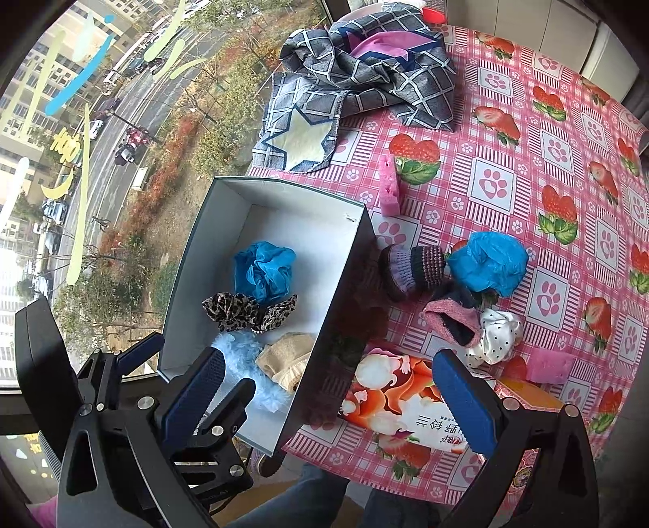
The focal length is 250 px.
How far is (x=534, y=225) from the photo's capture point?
25.2 cm

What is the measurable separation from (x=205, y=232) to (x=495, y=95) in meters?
0.532

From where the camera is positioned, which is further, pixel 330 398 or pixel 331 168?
pixel 331 168

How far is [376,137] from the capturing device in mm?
332

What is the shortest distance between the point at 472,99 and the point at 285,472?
1315 millimetres

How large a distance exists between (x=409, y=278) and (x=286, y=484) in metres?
1.064

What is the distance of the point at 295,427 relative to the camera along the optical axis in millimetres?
266

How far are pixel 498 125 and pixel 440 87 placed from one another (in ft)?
0.385

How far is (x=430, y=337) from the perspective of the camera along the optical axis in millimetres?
282

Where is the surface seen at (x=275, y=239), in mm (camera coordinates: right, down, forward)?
(-75, -55, 354)

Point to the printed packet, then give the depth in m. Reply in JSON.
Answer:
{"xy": [400, 406], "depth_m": 0.220}

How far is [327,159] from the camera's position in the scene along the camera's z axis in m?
0.345

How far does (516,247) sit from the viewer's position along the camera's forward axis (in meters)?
0.206

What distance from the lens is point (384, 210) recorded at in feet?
0.960

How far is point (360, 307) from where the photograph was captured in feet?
1.015

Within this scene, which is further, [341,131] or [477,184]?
[341,131]

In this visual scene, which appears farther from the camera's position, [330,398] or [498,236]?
[330,398]

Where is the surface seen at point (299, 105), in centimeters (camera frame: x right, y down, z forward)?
(-4.3, -25.9, 31.4)
